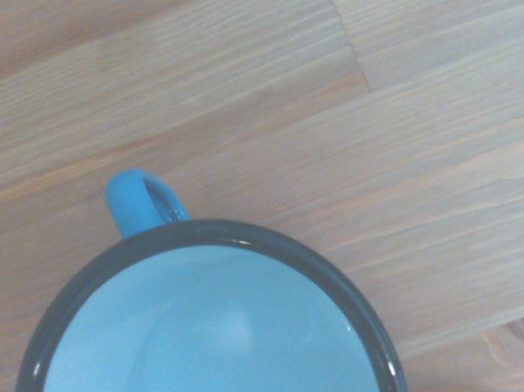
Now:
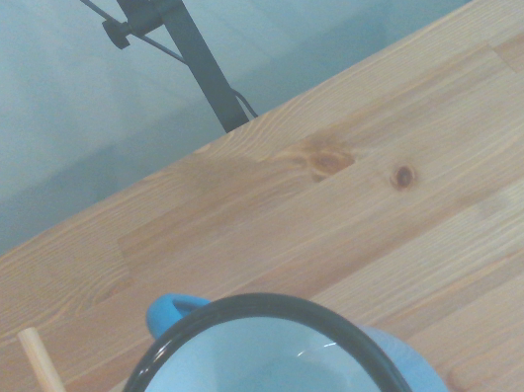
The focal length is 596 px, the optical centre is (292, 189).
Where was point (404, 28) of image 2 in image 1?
out of view
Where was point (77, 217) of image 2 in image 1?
out of view
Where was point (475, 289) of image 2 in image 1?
[44, 201]
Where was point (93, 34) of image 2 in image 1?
out of view
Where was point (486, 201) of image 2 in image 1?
[116, 39]
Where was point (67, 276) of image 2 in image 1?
out of view
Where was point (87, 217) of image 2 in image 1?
out of view
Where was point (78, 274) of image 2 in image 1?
out of view
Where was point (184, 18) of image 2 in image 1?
out of view
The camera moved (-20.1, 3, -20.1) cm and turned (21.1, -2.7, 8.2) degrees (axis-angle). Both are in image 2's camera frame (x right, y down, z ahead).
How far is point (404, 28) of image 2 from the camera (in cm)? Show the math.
In image 1: out of view, so can't triangulate
Depth by eye ≈ 98.7 cm
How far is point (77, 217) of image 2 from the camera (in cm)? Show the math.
In image 1: out of view, so can't triangulate
Depth by eye ≈ 50.4 cm
